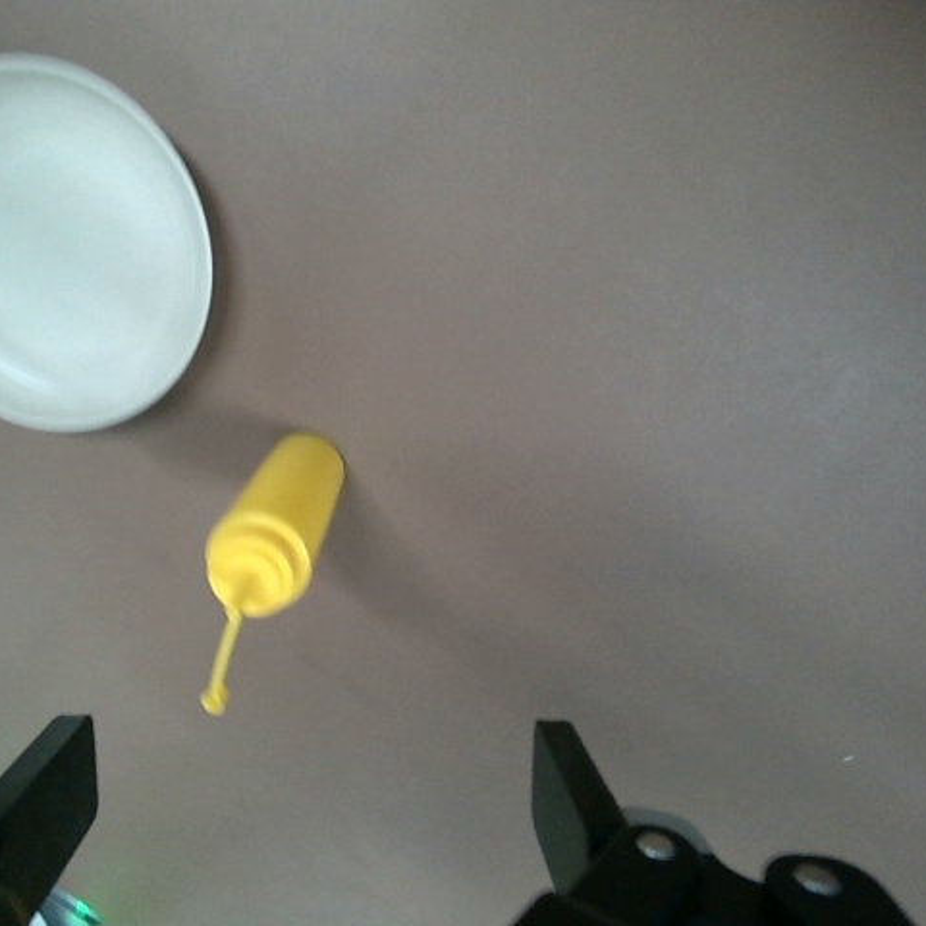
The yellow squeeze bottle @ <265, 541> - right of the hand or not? no
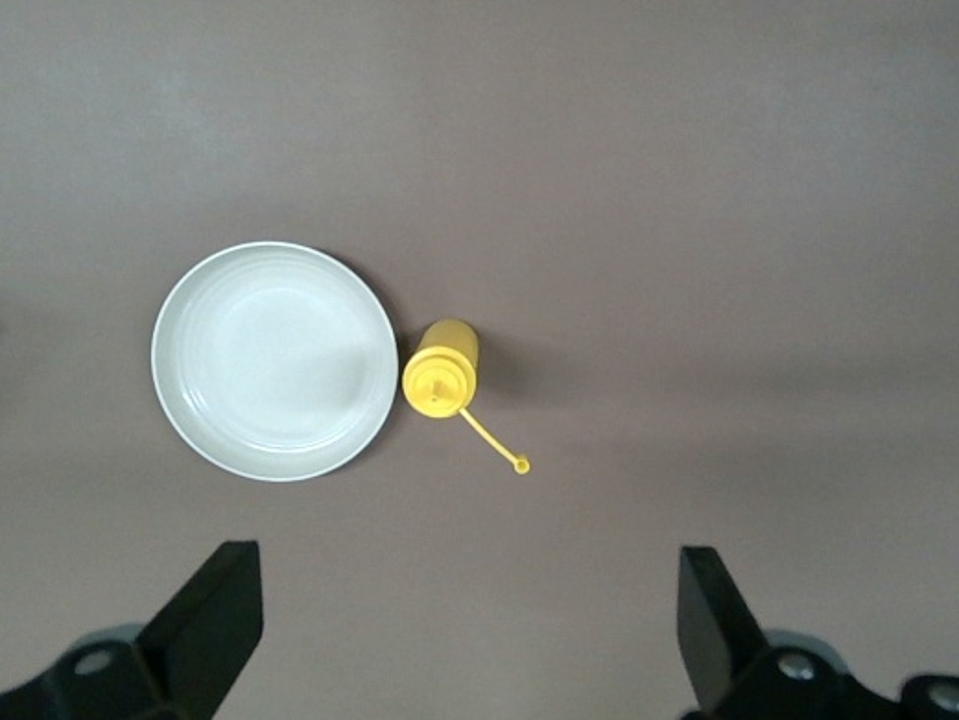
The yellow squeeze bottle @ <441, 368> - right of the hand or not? no
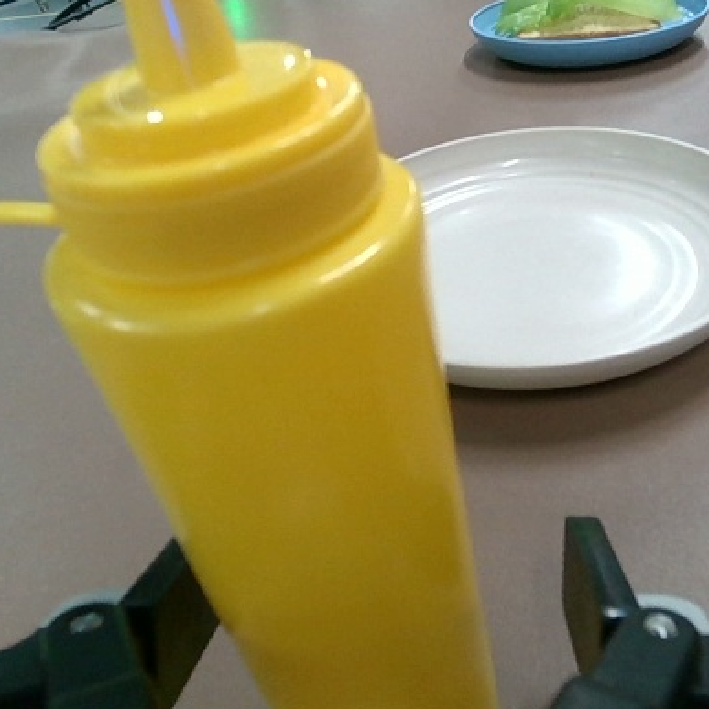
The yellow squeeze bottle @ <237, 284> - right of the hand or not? no
